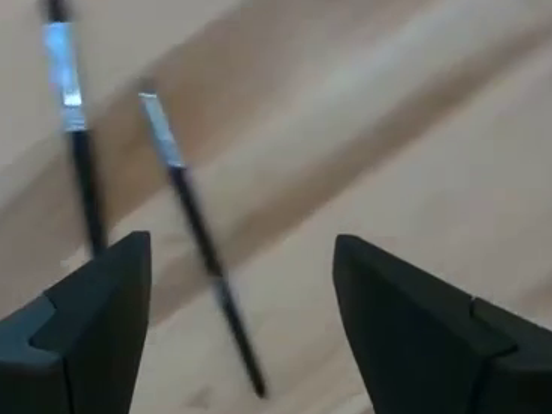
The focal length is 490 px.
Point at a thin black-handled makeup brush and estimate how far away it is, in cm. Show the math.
Pixel: (166, 142)
Edge pixels: (144, 88), (262, 396)
Span in pixels = sqrt((262 - 144)^2 + (396 - 88)^2) = 330 px
Physical span ≈ 13.9 cm
Distance = focal length * physical span / span in pixels = 490 * 13.9 / 330 = 20.6 cm
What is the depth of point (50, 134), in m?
0.187
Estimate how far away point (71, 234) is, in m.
0.192
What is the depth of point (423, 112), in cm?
20.4
